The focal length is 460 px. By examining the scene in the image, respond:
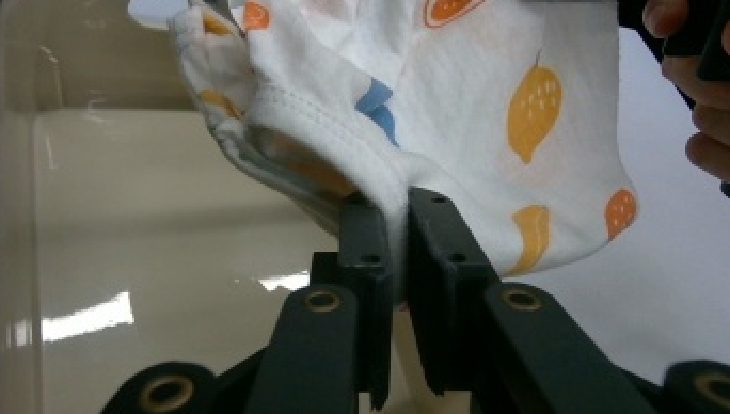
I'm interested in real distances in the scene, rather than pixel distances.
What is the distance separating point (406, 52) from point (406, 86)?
0.033 feet

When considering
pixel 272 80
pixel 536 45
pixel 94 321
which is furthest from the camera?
pixel 94 321

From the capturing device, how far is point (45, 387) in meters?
0.19

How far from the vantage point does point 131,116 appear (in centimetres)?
26.5

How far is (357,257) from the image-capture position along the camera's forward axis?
8.0cm

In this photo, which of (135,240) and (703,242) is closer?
(135,240)

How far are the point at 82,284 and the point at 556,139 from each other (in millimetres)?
215

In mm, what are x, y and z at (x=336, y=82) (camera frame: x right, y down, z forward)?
(-6, -26, 95)

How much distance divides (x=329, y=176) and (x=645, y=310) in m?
0.42

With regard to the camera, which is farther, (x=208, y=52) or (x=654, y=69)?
(x=654, y=69)

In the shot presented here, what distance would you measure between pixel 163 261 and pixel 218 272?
0.093ft

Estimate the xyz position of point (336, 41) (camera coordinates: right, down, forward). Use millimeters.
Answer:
(-8, -43, 120)

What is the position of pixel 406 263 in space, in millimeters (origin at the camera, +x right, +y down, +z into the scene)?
(9, 12, 97)

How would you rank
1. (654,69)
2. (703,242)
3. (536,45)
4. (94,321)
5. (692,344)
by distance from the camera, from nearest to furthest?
(536,45) < (94,321) < (692,344) < (703,242) < (654,69)

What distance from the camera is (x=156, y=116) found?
0.893 feet

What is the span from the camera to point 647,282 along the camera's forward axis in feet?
1.44

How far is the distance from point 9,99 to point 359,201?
0.16 metres

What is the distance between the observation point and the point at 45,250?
21.2cm

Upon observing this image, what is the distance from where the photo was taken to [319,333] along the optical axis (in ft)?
0.21

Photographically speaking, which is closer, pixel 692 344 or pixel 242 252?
pixel 242 252

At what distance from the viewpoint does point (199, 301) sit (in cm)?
23.4

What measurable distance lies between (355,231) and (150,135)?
221 mm

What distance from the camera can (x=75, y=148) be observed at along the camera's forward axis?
0.791 ft
